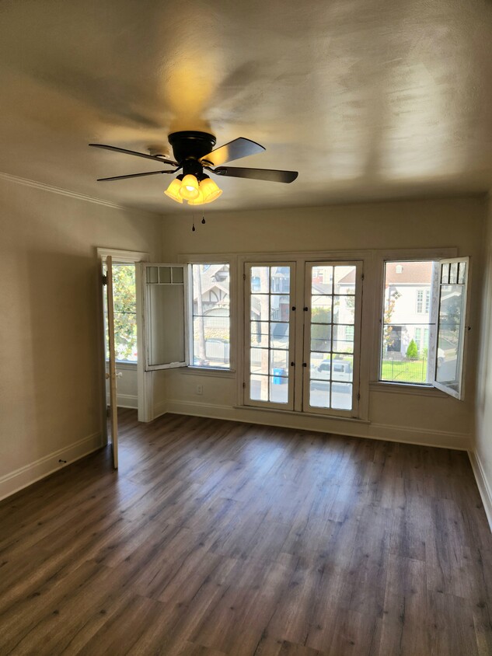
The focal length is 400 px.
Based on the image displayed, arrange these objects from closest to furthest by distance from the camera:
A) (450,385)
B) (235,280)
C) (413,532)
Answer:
(413,532) < (450,385) < (235,280)

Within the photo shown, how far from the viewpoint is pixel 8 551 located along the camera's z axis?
273cm

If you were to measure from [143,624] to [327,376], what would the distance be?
129 inches

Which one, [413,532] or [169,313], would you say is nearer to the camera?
[413,532]

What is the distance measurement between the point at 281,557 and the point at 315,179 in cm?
293

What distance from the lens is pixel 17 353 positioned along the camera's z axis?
3508 millimetres

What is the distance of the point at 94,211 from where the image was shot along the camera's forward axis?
4.30 meters

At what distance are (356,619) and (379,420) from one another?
2729 mm

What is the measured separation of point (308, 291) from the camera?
4836mm

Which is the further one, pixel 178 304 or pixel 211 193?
pixel 178 304

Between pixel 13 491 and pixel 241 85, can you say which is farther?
pixel 13 491

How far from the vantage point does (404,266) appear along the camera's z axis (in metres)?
4.52

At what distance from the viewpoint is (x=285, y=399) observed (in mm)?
5078

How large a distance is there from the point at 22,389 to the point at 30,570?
5.10ft

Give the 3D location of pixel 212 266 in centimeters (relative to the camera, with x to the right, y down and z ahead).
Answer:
(-44, -81, 534)

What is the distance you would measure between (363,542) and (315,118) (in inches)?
109

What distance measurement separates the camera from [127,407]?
604cm

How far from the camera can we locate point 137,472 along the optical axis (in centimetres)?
388

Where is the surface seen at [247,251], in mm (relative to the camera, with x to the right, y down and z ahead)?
(20, -965, 5059)

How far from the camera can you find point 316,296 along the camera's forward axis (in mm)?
4820

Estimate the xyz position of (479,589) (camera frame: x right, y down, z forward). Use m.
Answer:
(1.39, 1.56, 2.39)

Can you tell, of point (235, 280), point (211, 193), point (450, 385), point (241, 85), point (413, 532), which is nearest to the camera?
point (241, 85)

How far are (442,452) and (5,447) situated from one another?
4281mm
